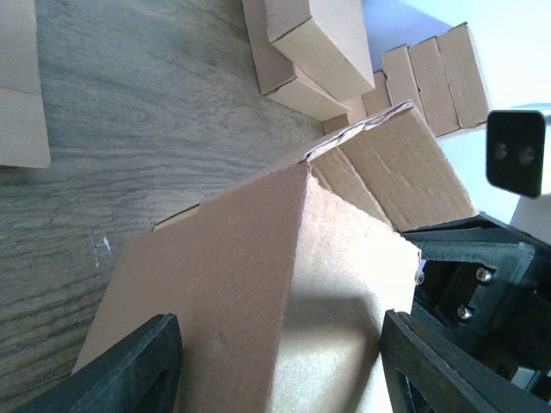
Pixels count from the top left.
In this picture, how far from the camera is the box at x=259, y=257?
3.6 inches
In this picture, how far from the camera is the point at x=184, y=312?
4.3 inches
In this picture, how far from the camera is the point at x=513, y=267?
5.8 inches
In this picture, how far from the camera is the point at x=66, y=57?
10.6 inches
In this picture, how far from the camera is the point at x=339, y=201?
3.8 inches
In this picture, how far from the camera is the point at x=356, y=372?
3.5 inches
